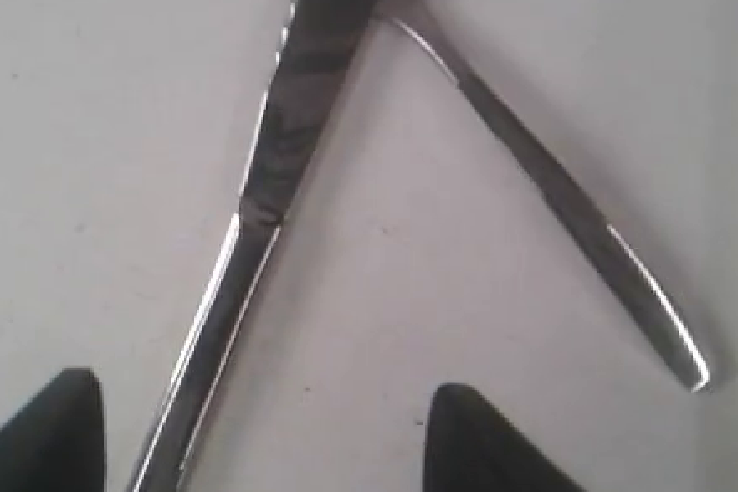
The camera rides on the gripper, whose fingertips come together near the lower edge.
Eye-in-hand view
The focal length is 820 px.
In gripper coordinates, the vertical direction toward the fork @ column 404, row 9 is up.
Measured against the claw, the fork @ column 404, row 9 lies right.
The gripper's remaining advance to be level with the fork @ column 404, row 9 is 0.082 meters.
